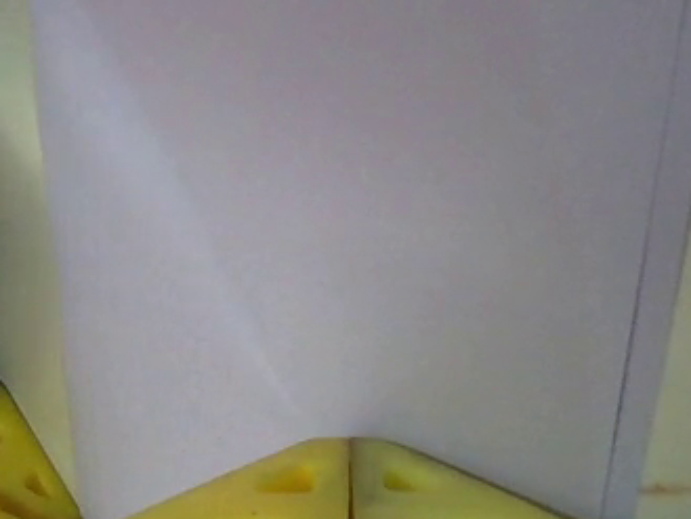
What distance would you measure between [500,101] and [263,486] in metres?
0.043

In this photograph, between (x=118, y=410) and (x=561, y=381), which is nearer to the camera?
(x=561, y=381)

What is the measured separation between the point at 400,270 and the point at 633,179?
0.091ft

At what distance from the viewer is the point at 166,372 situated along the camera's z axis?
125 mm

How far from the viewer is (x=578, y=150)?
69 mm

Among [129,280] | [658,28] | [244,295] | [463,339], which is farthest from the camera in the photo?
[129,280]

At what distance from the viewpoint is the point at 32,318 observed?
0.156m

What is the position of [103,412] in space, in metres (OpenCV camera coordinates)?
(-0.041, 0.026, 0.143)

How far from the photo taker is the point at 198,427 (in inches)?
4.80

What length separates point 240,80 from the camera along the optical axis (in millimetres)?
98

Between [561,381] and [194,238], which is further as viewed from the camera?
[194,238]

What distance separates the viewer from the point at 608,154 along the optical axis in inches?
2.65

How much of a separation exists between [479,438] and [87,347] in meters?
0.082

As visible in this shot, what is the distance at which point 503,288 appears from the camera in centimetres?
7.8

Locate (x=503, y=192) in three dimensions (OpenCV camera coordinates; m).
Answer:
(0.014, -0.006, 0.075)

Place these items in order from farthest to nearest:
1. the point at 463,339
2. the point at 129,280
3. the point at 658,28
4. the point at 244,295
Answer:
the point at 129,280 > the point at 244,295 > the point at 463,339 > the point at 658,28

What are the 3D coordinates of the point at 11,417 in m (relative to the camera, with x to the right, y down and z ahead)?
(-0.067, 0.031, 0.167)

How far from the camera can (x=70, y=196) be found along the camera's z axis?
13.5cm

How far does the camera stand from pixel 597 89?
66 mm

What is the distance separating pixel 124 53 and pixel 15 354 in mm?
78

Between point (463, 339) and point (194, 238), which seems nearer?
point (463, 339)

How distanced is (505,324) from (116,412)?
8.3 centimetres

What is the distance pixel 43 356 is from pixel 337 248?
0.284 ft
